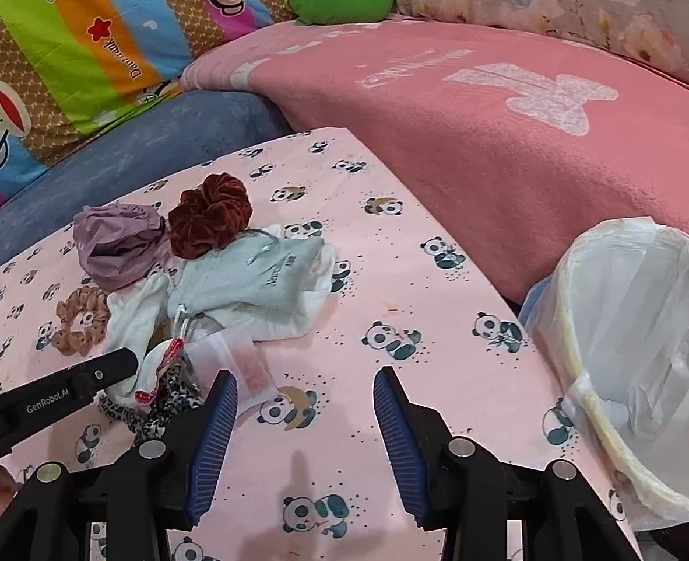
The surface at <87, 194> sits 0.513 metres from the camera.
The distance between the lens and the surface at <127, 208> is 0.302 metres.
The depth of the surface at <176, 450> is 0.075 metres.
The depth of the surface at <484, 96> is 0.371 metres.
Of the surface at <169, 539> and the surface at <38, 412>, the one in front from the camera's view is the surface at <38, 412>.
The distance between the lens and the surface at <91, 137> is 0.738 metres.
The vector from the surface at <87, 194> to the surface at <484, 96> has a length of 0.643 metres.
